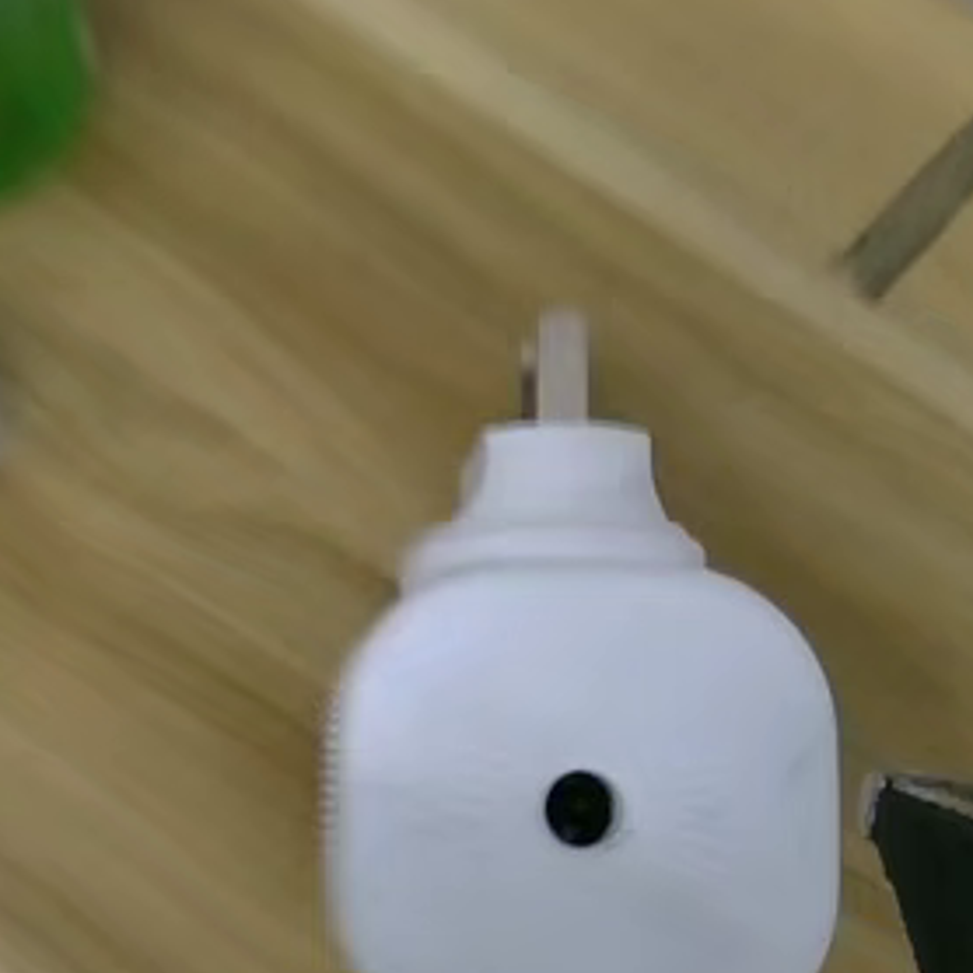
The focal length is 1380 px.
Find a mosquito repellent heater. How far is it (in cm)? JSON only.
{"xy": [582, 733], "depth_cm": 12.9}
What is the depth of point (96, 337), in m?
0.196
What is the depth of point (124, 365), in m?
0.196
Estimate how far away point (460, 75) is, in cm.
20.1
